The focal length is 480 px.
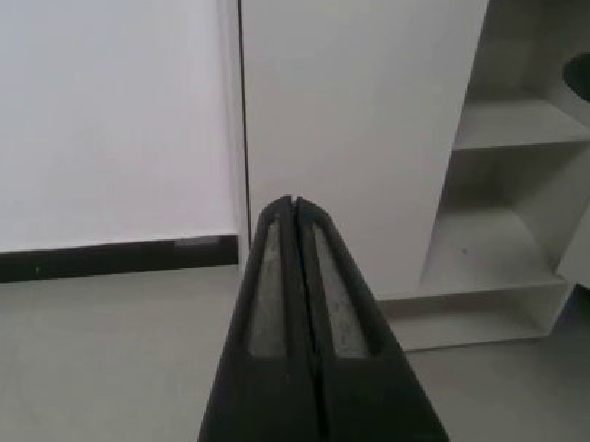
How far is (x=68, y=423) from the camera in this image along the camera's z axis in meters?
0.66

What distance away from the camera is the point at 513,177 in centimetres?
85.1

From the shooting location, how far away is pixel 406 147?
1.834 ft

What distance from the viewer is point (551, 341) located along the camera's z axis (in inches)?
32.71

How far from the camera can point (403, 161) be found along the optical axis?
570mm

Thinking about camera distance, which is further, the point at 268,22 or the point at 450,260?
the point at 450,260

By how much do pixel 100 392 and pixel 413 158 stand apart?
570 millimetres

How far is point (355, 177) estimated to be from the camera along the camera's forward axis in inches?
22.33

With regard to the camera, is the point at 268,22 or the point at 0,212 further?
the point at 0,212

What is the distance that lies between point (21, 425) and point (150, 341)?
0.22 metres

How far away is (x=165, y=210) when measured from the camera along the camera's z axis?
2.720 ft

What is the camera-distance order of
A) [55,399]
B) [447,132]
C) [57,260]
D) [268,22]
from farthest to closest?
[57,260] > [55,399] > [447,132] > [268,22]

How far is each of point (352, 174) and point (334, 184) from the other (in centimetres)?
2.5

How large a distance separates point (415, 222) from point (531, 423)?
14.44 inches

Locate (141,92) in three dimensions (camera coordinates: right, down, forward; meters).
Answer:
(-0.238, -0.199, 0.714)

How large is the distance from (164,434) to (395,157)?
498 millimetres

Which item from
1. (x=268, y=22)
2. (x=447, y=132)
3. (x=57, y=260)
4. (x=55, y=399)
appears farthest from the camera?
(x=57, y=260)

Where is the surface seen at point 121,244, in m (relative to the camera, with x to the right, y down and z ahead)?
(-0.318, 0.042, 0.837)

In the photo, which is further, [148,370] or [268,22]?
[148,370]

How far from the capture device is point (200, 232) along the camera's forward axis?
34.06 inches

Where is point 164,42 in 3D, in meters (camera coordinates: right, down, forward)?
(-0.192, -0.262, 0.685)

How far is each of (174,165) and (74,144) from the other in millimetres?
163

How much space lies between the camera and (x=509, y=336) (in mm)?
829
